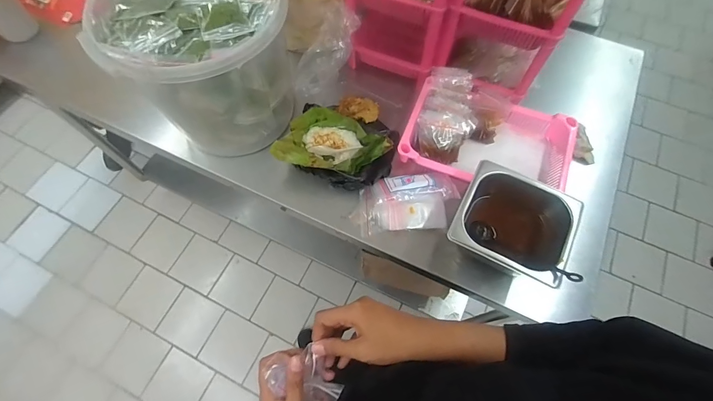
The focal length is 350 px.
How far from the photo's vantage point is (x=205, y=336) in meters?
1.304

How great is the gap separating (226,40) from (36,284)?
147.3 centimetres

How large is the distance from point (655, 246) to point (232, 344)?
5.523 feet

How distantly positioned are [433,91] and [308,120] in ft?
0.819

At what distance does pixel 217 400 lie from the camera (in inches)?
48.49

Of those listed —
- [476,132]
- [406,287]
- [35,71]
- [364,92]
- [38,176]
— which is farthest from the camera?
[38,176]

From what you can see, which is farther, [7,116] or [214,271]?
[7,116]

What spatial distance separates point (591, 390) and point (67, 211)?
185.3cm

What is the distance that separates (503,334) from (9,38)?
1.168 m

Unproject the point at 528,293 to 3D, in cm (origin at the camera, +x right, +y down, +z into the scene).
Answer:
(42.0, 22.7, 86.2)

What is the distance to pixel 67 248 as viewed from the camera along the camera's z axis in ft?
4.487

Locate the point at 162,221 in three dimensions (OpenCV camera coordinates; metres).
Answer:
(-0.761, 0.083, 1.383)

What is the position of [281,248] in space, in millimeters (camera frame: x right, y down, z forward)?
(-295, 189, 1381)

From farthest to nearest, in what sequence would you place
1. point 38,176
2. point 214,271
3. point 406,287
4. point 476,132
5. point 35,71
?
point 38,176, point 214,271, point 406,287, point 35,71, point 476,132

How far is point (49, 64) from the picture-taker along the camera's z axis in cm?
87.6

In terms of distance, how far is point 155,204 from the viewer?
1.485 meters

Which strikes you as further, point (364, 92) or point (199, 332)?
point (199, 332)

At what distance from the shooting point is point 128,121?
1.012 meters

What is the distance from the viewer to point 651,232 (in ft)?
4.657

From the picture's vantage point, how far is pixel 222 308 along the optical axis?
1.330 metres

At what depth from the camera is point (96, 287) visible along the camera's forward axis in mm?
1319

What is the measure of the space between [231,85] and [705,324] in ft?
5.726

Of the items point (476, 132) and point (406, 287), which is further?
point (406, 287)
